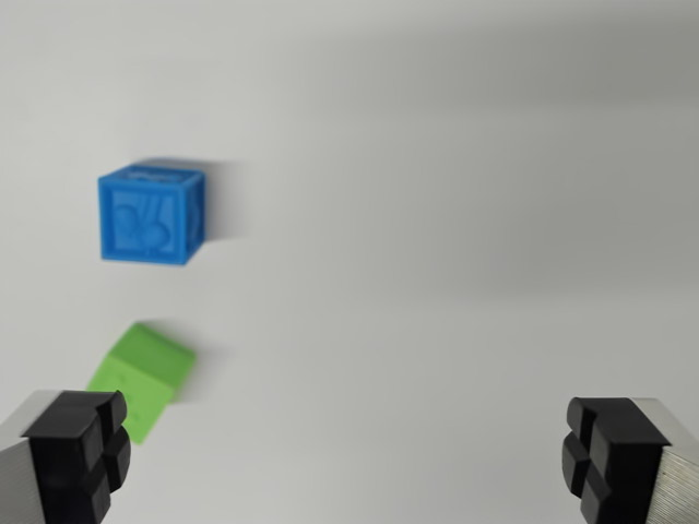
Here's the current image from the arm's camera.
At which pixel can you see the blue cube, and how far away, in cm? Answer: 151,213, 36 centimeters
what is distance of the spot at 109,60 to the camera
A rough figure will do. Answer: 37 centimeters.
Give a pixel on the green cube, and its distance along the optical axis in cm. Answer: 144,378, 39 centimeters
